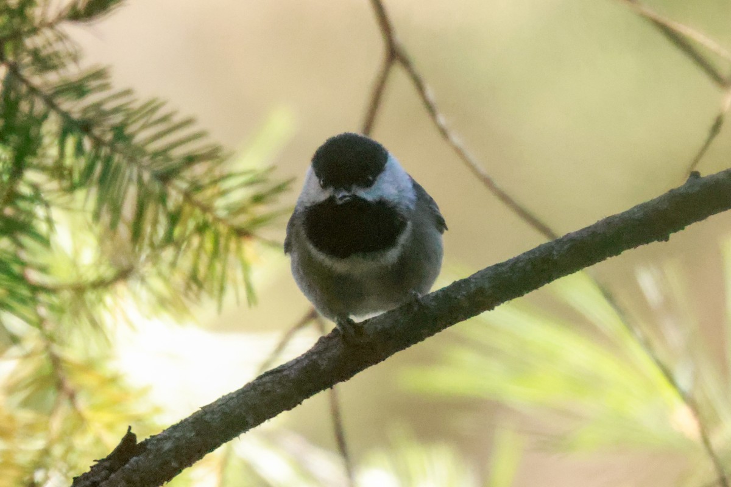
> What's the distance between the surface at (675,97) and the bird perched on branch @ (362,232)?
~0.229 m
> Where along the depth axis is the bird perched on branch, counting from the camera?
~0.400 m
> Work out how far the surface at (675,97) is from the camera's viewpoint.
~0.552 m
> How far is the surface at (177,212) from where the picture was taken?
~0.342 m
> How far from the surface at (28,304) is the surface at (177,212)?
~0.053 m
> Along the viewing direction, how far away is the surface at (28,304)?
~0.320 m
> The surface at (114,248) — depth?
~0.356 m
